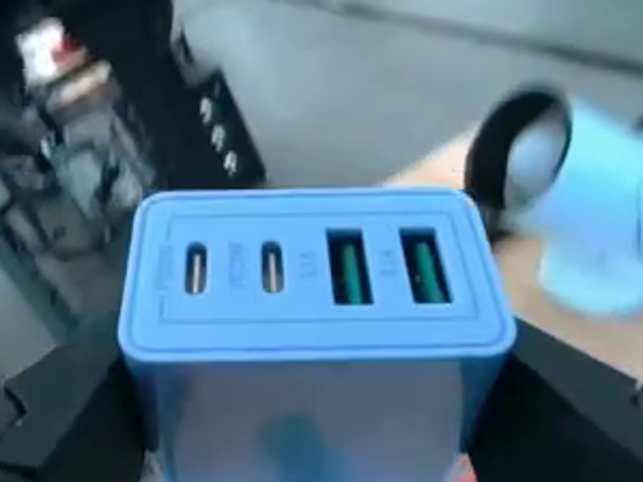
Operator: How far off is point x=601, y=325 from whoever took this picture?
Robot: 0.610 m
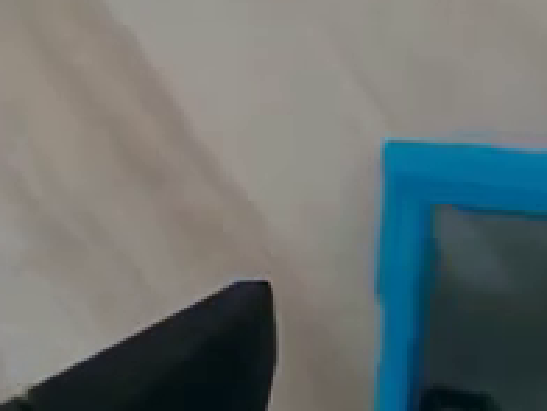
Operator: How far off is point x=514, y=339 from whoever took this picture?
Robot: 0.113 m
